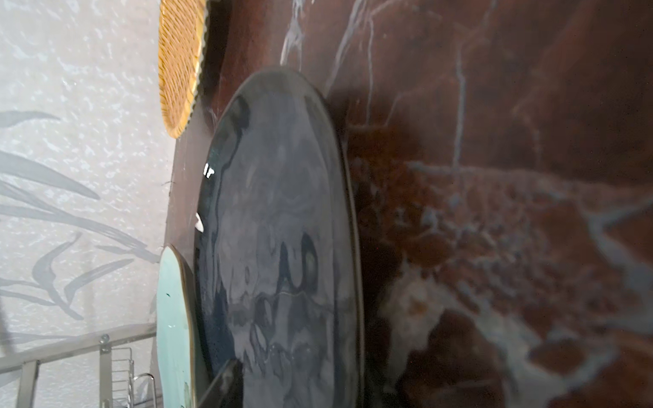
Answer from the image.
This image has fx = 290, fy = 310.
Operator: What's the distance from my viewpoint to the spot at pixel (292,391)?
A: 11.5 cm
B: 25.3 cm
Robot: A: 11.5 cm
Operator: Say how much deeper the spot at pixel (19,38) sits than the spot at pixel (440,101).
A: 37.1 cm
B: 8.2 cm
C: 17.5 cm
Robot: C: 17.5 cm
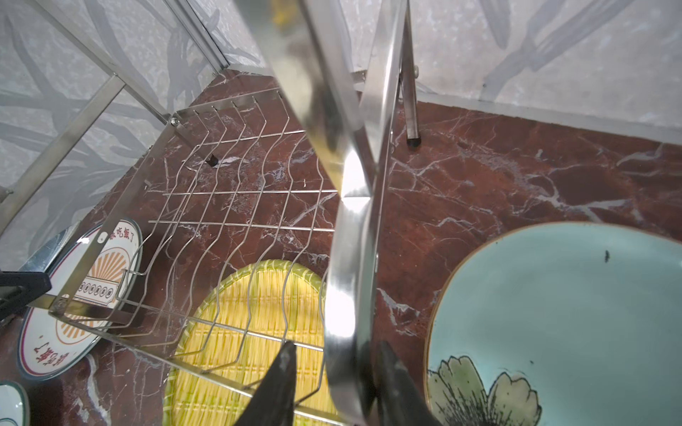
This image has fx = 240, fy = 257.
Operator: What's the distance from my viewpoint to the spot at pixel (580,70)?
A: 33.4 cm
B: 21.9 cm
C: 9.4 cm
D: 14.4 cm
Robot: B: 21.9 cm
Operator: Say how much deeper the spot at pixel (596,218) sits than the spot at pixel (589,331).
A: 2.0 cm
B: 3.1 cm
Robot: B: 3.1 cm
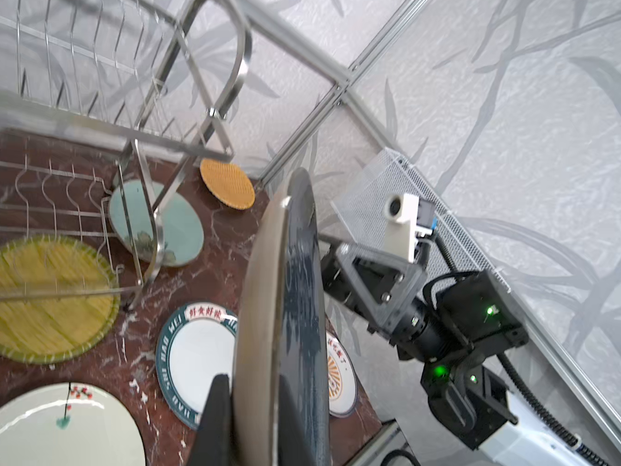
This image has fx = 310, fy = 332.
Operator: What's the distance from my viewpoint to the spot at pixel (420,40)?
A: 189.4 cm
B: 292.0 cm
C: 79.7 cm
D: 122.9 cm
Robot: C: 79.7 cm
Operator: Say how much deeper the spot at pixel (398,85) sits than the spot at pixel (468,268).
A: 11.7 cm
B: 6.3 cm
C: 3.4 cm
D: 1.8 cm
Robot: A: 11.7 cm
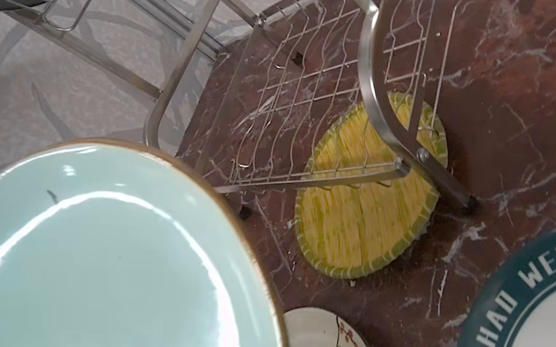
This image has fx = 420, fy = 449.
Operator: What's the distance from my viewpoint to the spot at pixel (125,265)?
A: 42.0 cm
B: 4.5 cm
C: 9.5 cm
D: 20.0 cm
Robot: D: 20.0 cm
Operator: Say how much deeper the spot at pixel (238,141) sits than the spot at pixel (419,329).
A: 35.4 cm
B: 75.6 cm
C: 161.4 cm
Robot: A: 35.4 cm
